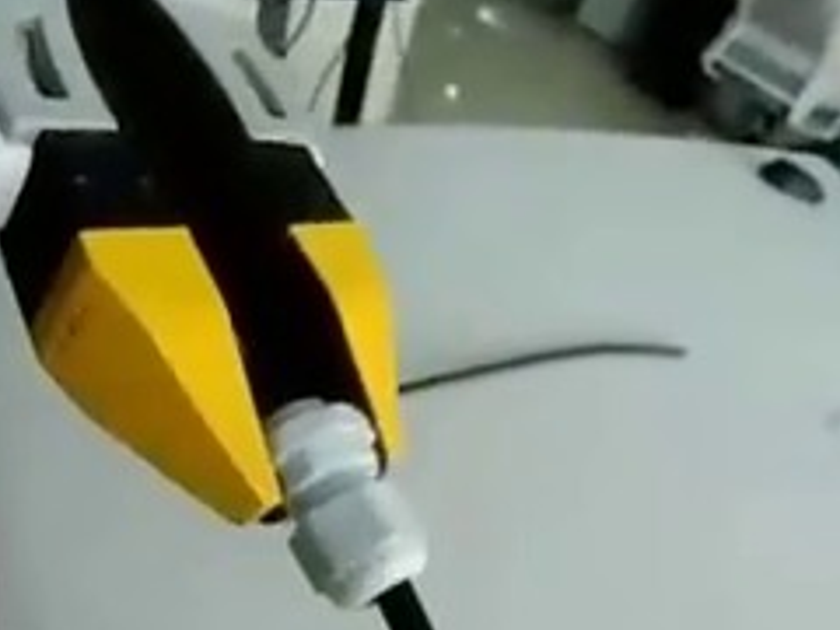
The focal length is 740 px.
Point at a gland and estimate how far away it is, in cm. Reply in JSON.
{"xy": [351, 516], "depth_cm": 10.9}
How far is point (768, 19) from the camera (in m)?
2.33
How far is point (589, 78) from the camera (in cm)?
323.3
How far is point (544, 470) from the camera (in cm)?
42.4
